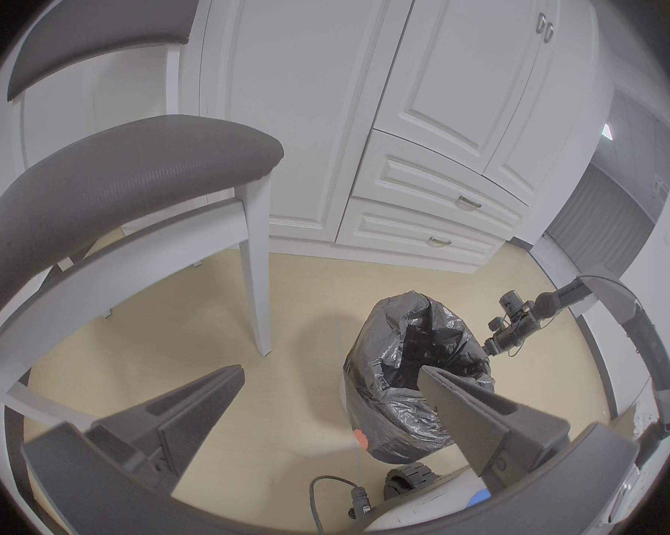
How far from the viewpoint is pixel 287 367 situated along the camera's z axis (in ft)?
1.355

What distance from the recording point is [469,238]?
2.275 feet

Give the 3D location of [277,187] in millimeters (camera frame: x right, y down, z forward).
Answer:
(-153, -215, 480)

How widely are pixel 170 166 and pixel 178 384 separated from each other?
0.466 m

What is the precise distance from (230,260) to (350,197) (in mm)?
431

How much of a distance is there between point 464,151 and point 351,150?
0.331 m

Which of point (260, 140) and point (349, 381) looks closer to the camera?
point (260, 140)

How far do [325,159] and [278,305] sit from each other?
408mm

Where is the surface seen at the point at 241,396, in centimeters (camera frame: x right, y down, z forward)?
(-20.2, 27.9, 33.8)

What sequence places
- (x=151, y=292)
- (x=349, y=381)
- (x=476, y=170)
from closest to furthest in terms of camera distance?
(x=349, y=381), (x=151, y=292), (x=476, y=170)

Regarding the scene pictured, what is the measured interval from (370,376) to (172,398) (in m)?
0.220

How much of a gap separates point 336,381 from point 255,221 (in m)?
0.408

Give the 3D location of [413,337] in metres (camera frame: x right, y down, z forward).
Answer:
(0.162, 0.142, 0.364)

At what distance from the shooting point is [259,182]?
0.151 m

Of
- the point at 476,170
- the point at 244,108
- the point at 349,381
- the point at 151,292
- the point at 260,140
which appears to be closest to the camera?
the point at 260,140

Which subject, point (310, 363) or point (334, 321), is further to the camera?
point (334, 321)

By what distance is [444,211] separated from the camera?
1.897 feet

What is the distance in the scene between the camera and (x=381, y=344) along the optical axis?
9.65 inches

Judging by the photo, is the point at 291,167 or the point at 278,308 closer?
the point at 291,167

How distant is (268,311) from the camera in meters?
0.301

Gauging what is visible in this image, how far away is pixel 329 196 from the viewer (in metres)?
0.521

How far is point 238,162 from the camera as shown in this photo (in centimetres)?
10.5

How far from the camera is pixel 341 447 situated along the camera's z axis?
1.023ft
